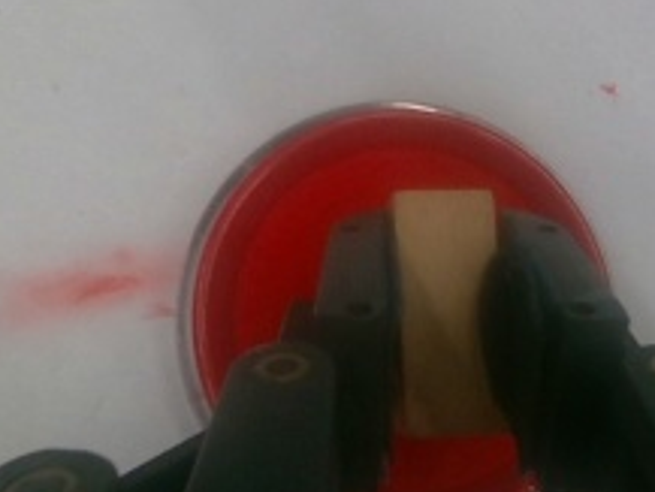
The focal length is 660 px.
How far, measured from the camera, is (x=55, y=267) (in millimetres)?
127

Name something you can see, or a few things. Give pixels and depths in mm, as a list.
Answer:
- small wooden block [445,306]: 91 mm

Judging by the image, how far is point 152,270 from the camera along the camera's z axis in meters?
0.129

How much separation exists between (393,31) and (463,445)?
8.7cm

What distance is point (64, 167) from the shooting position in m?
0.131

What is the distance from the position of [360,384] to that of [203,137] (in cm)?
7.5

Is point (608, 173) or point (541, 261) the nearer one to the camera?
point (541, 261)

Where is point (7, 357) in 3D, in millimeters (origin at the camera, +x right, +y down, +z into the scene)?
(-57, 20, 124)

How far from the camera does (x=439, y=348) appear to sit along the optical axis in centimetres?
9.0

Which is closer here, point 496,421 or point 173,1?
point 496,421

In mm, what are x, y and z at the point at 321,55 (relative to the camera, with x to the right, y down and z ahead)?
(-1, -40, 139)

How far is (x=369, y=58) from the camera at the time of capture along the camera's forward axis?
14.0 centimetres

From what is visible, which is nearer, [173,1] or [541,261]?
[541,261]

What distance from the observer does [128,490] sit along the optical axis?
0.213 feet

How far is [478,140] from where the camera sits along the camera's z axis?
123 mm

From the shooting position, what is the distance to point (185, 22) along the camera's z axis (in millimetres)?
138

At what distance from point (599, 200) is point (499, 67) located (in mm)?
36

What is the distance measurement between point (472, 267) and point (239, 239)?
0.141 feet
